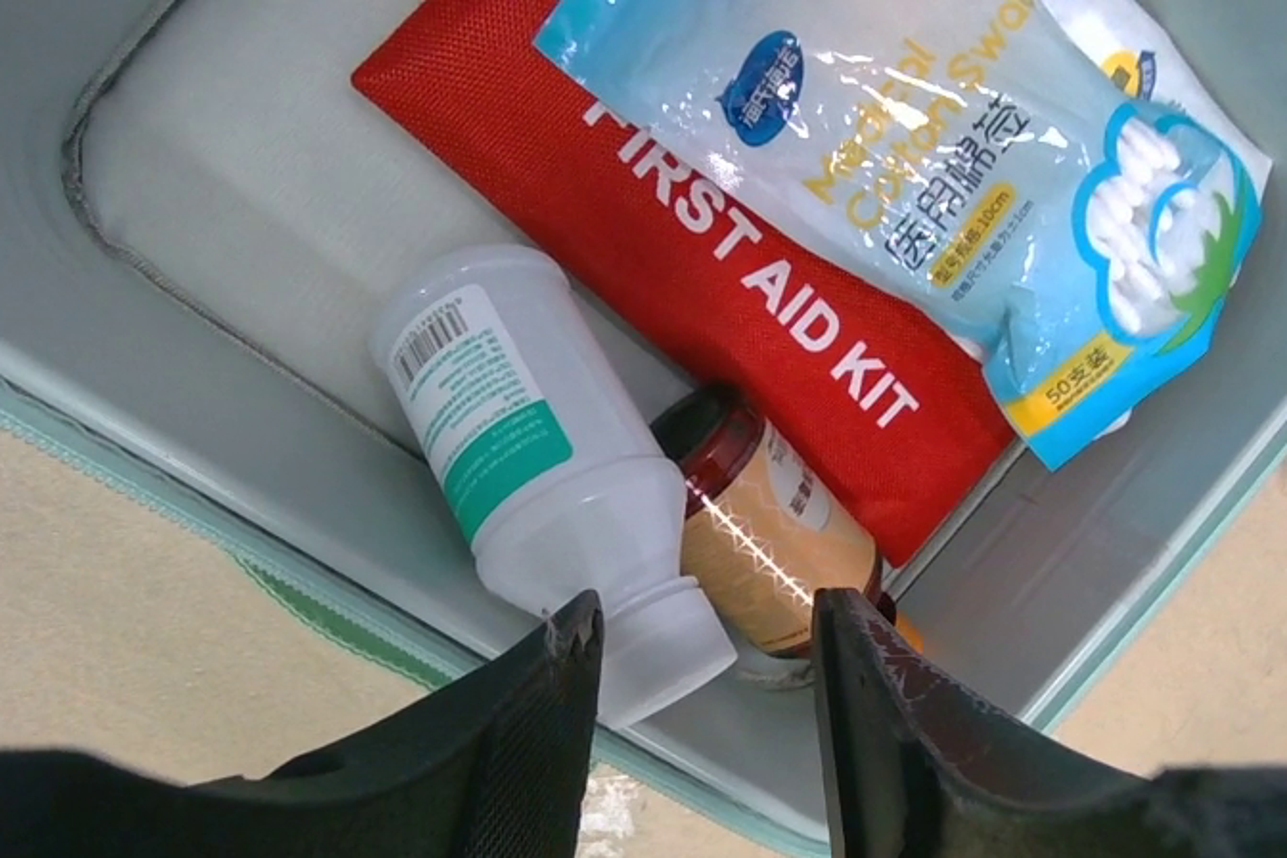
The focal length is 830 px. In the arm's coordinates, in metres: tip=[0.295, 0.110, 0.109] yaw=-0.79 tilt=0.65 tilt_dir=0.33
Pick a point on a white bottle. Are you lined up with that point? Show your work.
White bottle: at (565, 489)
Where the gripper would land if it went straight down: (700, 572)
Gap right in the picture ≈ -0.025 m
Gap up in the picture ≈ 0.016 m
Picture right, in the arm's axes = (cos(yaw), sin(yaw)) = (cos(-0.79), sin(-0.79)) = (0.704, -0.710)
Picture up, in the arm's axes = (-sin(yaw), cos(yaw)) = (0.710, 0.704)
Move = gap right × picture right + gap up × picture up = -0.025 × (0.704, -0.710) + 0.016 × (0.710, 0.704) = (-0.006, 0.029) m
New position = tip + move = (0.295, 0.110) + (-0.006, 0.029) = (0.289, 0.139) m
Length of the move = √((-0.006)² + 0.029²) = 0.030 m
Lined up (within 0.02 m)? 0.030 ≥ 0.02, so no
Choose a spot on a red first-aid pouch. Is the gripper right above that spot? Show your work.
Red first-aid pouch: at (768, 324)
Where the gripper would land if it went straight down: (700, 572)
Gap right in the picture ≈ 0.032 m
Gap up in the picture ≈ 0.043 m
Picture right, in the arm's axes = (cos(yaw), sin(yaw)) = (cos(-0.79), sin(-0.79)) = (0.704, -0.710)
Picture up, in the arm's axes = (-sin(yaw), cos(yaw)) = (0.710, 0.704)
Move = gap right × picture right + gap up × picture up = 0.032 × (0.704, -0.710) + 0.043 × (0.710, 0.704) = (0.053, 0.008) m
New position = tip + move = (0.295, 0.110) + (0.053, 0.008) = (0.348, 0.118) m
Length of the move = √(0.053² + 0.008²) = 0.054 m
Lined up (within 0.02 m)? 0.054 ≥ 0.02, so no
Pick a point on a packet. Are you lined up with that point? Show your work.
Packet: at (1027, 200)
Where the gripper would land if it went straight down: (700, 572)
Gap right in the picture ≈ 0.082 m
Gap up in the picture ≈ 0.074 m
Picture right, in the arm's axes = (cos(yaw), sin(yaw)) = (cos(-0.79), sin(-0.79)) = (0.704, -0.710)
Picture up, in the arm's axes = (-sin(yaw), cos(yaw)) = (0.710, 0.704)
Move = gap right × picture right + gap up × picture up = 0.082 × (0.704, -0.710) + 0.074 × (0.710, 0.704) = (0.110, -0.006) m
New position = tip + move = (0.295, 0.110) + (0.110, -0.006) = (0.405, 0.104) m
Length of the move = √(0.110² + (-0.006)²) = 0.110 m
Lined up (within 0.02 m)? 0.110 ≥ 0.02, so no
